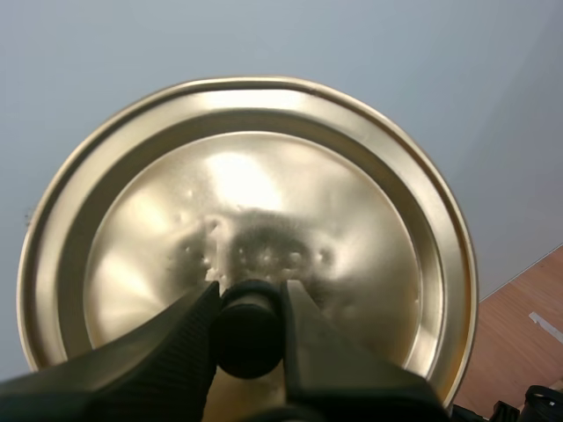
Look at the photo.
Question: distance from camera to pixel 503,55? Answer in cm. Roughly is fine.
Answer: 34 centimetres.

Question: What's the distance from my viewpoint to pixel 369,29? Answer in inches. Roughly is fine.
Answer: I'd say 11 inches.

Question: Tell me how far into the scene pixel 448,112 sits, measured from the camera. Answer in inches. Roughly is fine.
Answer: 14 inches from the camera.

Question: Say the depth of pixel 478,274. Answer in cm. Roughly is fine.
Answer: 54 centimetres.

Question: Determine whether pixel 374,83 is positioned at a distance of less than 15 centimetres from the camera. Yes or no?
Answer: no

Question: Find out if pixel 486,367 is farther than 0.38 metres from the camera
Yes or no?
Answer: yes

